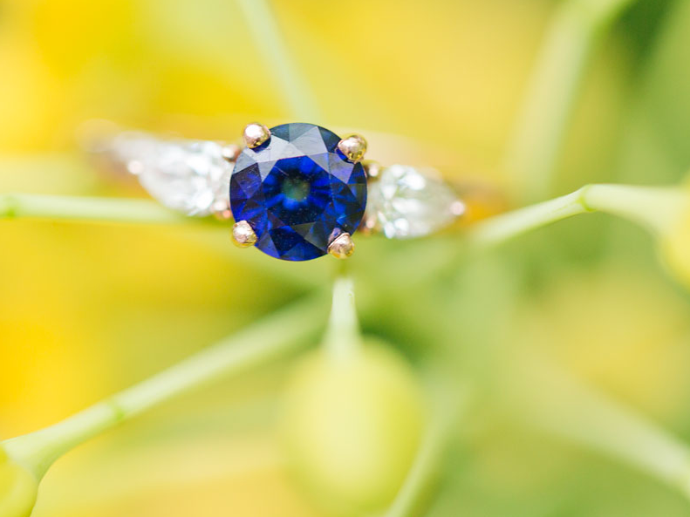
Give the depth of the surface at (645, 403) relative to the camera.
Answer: 9.7 centimetres from the camera.
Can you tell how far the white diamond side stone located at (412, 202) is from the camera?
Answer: It's roughly 7.0 centimetres from the lens.
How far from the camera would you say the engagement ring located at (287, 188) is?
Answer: Estimated at 6.6 centimetres.
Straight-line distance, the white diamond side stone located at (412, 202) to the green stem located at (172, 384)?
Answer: I'd say 1.5 centimetres.
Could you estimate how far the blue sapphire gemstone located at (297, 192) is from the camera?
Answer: Approximately 6.6 centimetres.
